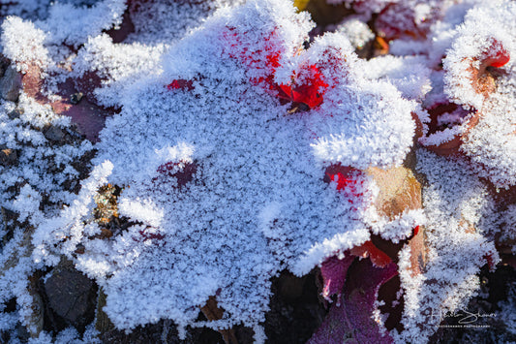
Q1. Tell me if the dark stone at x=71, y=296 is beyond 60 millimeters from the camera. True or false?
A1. True.

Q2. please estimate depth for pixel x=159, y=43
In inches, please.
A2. It's 7.2 inches away.

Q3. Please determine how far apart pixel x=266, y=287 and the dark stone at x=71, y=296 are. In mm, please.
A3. I'd say 50 millimeters.

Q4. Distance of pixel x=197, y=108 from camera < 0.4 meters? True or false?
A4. True.

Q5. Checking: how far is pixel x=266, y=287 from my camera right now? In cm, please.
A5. Around 14.6 centimeters.

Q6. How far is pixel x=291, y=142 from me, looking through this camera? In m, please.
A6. About 0.158 meters.

